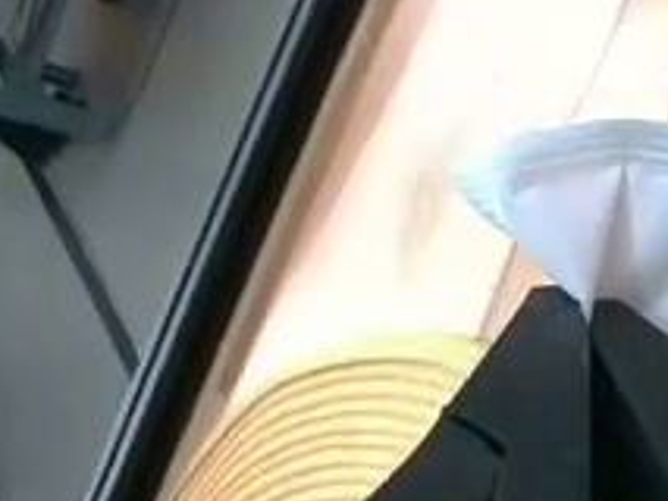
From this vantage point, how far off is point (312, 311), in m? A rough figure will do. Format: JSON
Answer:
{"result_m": 0.37}
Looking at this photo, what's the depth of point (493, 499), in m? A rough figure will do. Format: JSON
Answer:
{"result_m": 0.06}
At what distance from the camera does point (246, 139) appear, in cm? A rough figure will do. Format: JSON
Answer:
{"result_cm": 40}
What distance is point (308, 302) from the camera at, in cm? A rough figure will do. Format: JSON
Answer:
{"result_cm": 37}
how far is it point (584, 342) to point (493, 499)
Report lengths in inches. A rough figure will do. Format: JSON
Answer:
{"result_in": 1}
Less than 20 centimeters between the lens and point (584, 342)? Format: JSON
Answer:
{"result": true}
